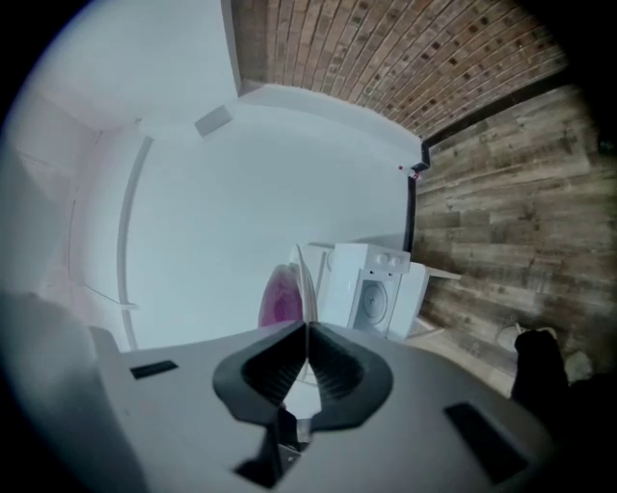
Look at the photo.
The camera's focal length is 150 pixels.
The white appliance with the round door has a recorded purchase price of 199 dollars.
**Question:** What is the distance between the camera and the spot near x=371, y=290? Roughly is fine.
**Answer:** The camera is separated from the spot near x=371, y=290 by 712mm.

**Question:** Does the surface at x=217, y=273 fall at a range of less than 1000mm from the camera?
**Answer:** Yes.

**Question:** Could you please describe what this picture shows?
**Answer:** It is a fisheye, sideways-looking view of a room with a white wall, a brick-patterned surface, a wood-look floor and a white appliance with a round door, seen past a dark gripper and a pale surface in the foreground.

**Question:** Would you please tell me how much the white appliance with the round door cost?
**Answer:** I can't tell its price from the photo.

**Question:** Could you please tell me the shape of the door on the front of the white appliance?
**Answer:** The door on the front of the white appliance is round.

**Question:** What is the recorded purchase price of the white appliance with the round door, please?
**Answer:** 199 dollars

